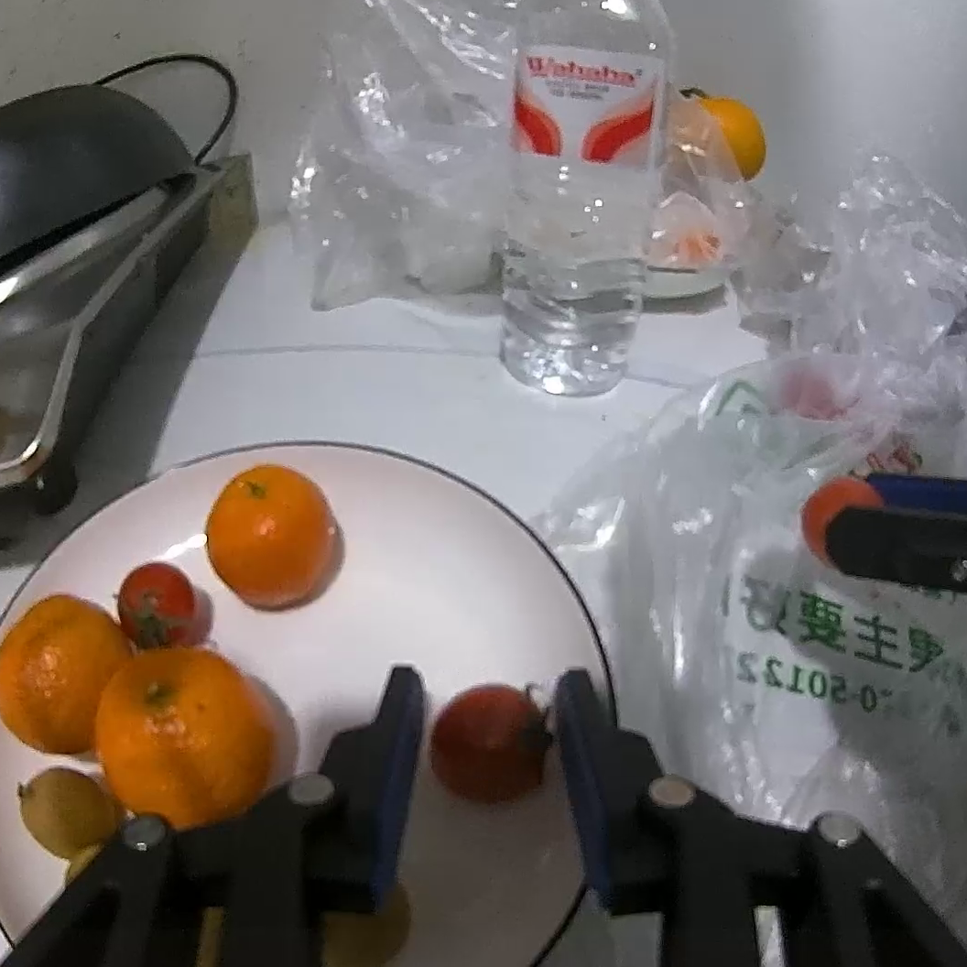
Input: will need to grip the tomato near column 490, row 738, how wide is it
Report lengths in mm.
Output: 25 mm
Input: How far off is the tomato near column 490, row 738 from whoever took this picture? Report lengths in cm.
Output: 11.1 cm
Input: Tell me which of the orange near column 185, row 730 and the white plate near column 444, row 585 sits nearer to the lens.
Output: the orange
